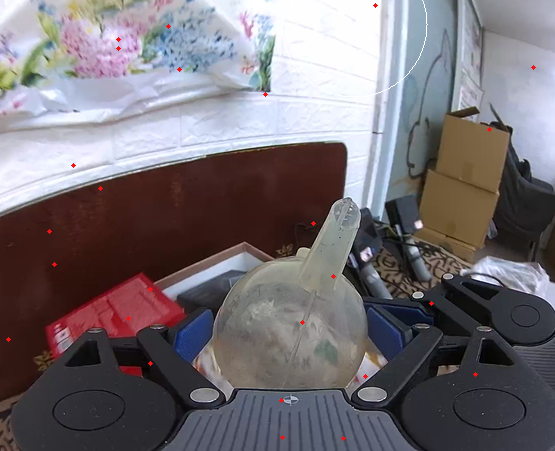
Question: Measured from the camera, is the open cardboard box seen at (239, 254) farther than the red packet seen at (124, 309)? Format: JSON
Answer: {"result": true}

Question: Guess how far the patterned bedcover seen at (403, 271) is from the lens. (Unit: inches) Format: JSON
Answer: {"result_in": 22.3}

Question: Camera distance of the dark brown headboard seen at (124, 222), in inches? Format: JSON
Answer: {"result_in": 13.2}

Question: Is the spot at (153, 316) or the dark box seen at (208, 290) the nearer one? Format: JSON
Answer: {"result": "spot at (153, 316)"}

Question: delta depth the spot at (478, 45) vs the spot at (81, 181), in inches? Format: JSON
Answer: {"result_in": 47.7}

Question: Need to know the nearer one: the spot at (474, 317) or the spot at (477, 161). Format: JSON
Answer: {"result": "spot at (474, 317)"}

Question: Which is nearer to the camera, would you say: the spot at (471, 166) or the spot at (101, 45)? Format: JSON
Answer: {"result": "spot at (101, 45)"}

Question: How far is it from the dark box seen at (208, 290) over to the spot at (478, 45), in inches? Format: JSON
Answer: {"result_in": 101.1}

